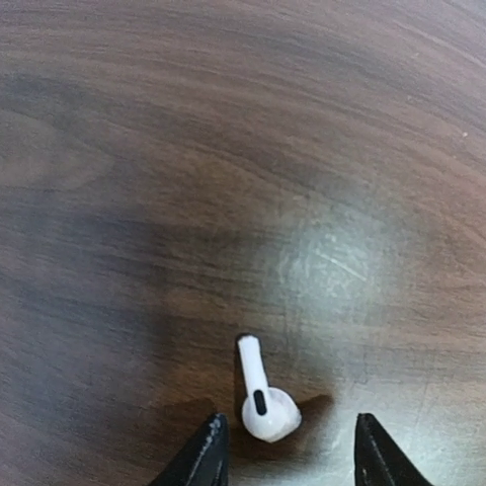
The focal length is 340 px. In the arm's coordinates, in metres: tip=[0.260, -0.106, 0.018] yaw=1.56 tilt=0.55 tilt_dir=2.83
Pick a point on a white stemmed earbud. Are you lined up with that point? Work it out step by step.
White stemmed earbud: pixel (262, 400)
Where the gripper would land: (287, 420)
Error right in the picture ≈ -0.008 m
Error up in the picture ≈ 0.007 m
Picture right, in the arm's axes = (cos(yaw), sin(yaw)) = (cos(1.56), sin(1.56)) = (0.011, 1.000)
Picture up, in the arm's axes = (-sin(yaw), cos(yaw)) = (-1.000, 0.011)
Move = error right · picture right + error up · picture up = -0.008 · (0.011, 1.000) + 0.007 · (-1.000, 0.011) = (-0.007, -0.008) m
Target = tip + move = (0.260, -0.106) + (-0.007, -0.008) = (0.253, -0.114) m
Distance to move = √((-0.007)² + (-0.008)²) = 0.011 m
Lined up (within 0.02 m)? 0.011 < 0.02, so yes
